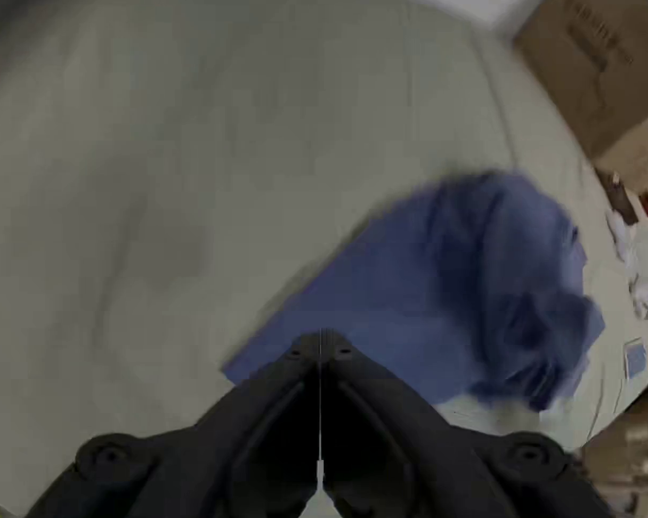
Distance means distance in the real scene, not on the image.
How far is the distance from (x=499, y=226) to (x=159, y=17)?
22.05 inches

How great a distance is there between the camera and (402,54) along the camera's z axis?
0.428 m

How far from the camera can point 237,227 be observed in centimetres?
26.2

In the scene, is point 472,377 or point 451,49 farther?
point 451,49

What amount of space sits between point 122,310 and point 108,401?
7.9cm

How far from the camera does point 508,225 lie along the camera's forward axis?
29.7 cm

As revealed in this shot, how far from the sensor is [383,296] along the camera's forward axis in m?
0.281

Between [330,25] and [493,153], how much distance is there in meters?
0.345

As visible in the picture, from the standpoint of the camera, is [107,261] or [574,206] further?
[574,206]

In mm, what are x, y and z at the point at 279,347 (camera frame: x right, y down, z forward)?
(-35, 72, 238)

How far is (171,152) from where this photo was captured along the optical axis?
263mm

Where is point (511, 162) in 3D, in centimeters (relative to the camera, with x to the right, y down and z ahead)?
(30.7, -14.6, 41.5)

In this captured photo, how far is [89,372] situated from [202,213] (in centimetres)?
17.4

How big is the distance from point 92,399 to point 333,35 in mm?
560

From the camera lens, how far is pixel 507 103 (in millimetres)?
485

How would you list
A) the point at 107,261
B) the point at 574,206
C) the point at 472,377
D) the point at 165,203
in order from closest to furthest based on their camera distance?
the point at 107,261, the point at 165,203, the point at 472,377, the point at 574,206

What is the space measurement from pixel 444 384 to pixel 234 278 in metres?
0.222

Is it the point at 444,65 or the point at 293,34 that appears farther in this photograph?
the point at 444,65

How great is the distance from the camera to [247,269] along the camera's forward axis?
253 mm

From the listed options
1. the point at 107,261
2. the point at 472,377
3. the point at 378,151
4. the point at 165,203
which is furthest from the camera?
the point at 378,151

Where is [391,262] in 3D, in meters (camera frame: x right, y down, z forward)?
(0.066, 0.005, 0.295)

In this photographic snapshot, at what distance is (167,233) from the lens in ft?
0.791

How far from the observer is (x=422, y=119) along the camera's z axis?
1.245 feet
